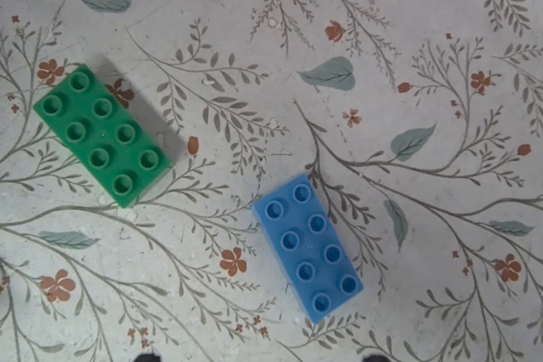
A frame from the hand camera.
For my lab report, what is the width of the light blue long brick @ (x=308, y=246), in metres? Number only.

0.032

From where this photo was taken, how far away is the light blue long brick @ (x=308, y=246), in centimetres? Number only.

20.2

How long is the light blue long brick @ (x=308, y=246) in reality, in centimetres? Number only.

6.4

